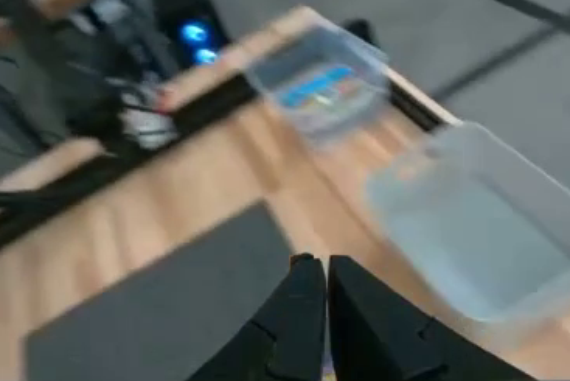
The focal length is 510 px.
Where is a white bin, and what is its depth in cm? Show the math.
Position in the image: (500, 237)
Edge pixels: (428, 137), (560, 312)
Size in pixels = sqrt((560 - 428)^2 + (312 - 137)^2) = 219 px
Actual size ≈ 20.3 cm
Distance from the camera = focal length * actual size / size in pixels = 510 * 20.3 / 219 = 47.3 cm
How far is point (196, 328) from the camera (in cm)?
55.9
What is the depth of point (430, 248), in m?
0.522
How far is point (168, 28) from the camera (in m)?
2.030
